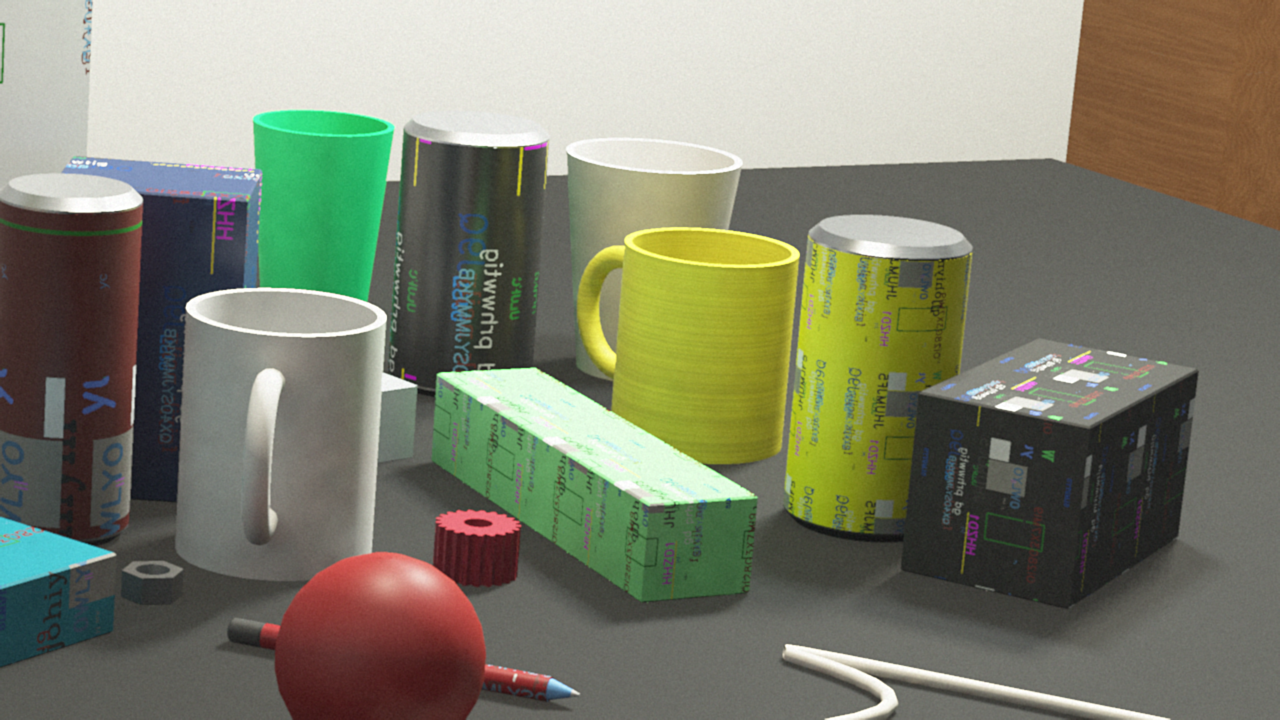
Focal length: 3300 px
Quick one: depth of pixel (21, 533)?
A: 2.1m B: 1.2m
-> B
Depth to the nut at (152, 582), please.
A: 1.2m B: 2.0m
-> A
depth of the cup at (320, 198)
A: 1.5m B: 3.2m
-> A
